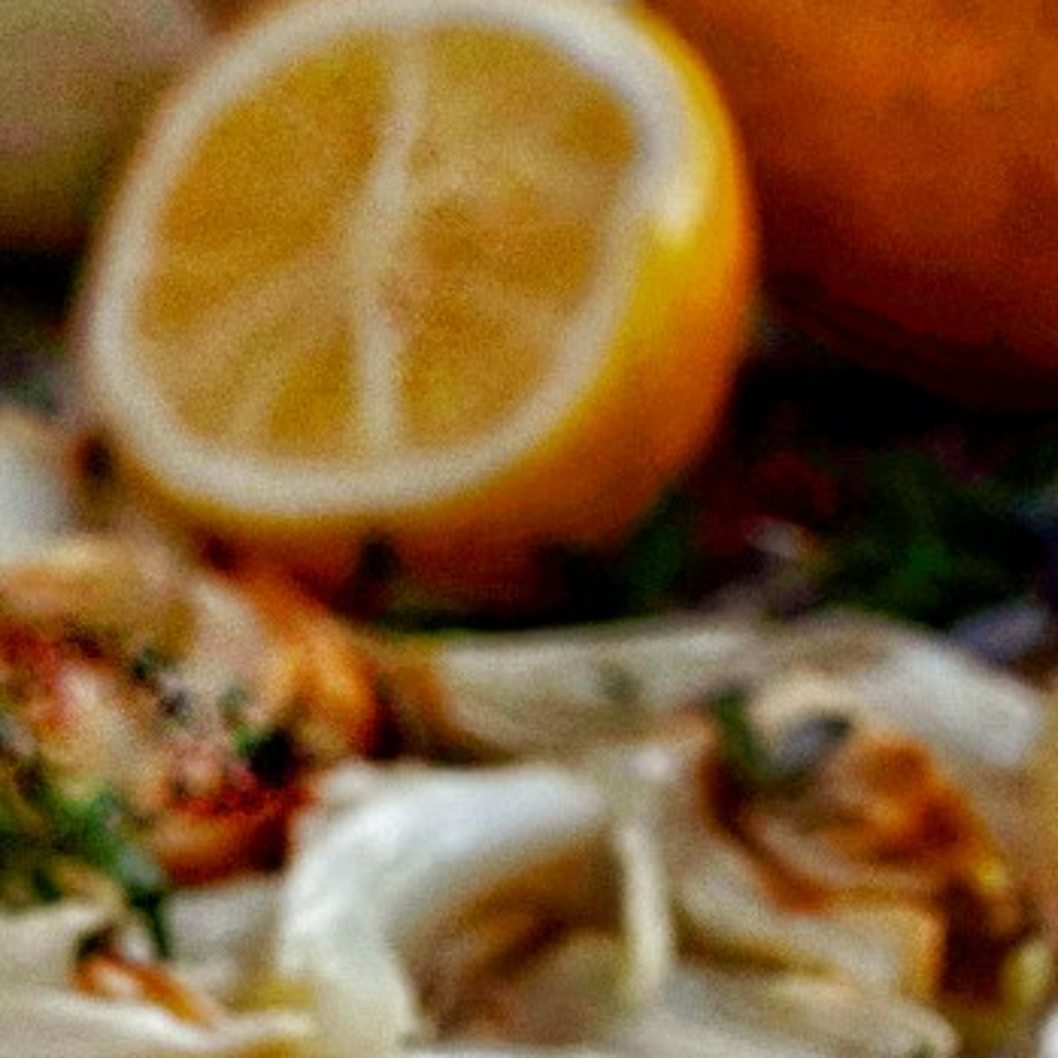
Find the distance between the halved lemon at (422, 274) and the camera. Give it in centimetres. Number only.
49.4

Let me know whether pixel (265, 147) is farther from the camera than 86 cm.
no

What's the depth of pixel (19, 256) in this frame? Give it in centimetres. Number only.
58.8

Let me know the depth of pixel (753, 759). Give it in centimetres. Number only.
43.2

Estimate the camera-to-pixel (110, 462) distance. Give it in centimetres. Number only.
49.8

